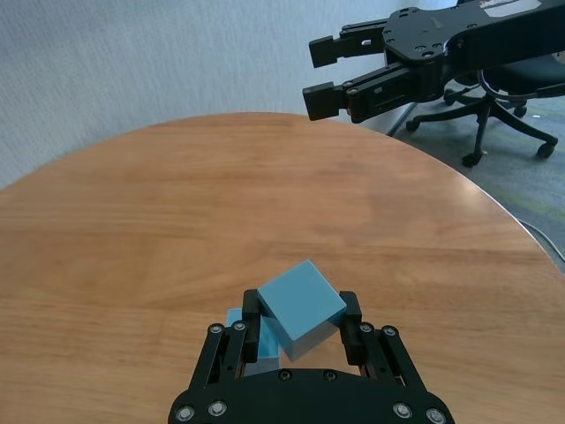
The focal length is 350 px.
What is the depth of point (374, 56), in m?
1.186
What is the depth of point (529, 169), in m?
1.486
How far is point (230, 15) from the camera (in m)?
0.588
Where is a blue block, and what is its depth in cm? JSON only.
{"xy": [305, 308], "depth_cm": 15.7}
